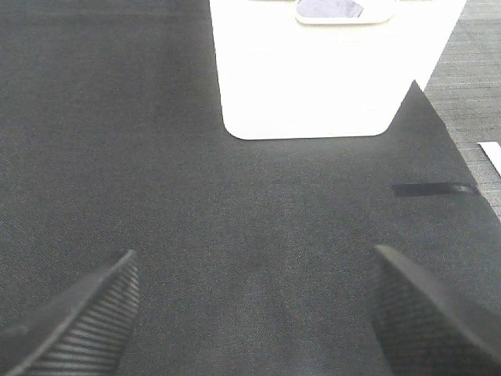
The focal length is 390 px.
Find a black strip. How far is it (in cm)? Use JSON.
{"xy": [434, 189], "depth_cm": 45.2}
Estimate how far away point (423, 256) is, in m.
0.397
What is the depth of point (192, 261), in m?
0.383
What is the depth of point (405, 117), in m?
0.527
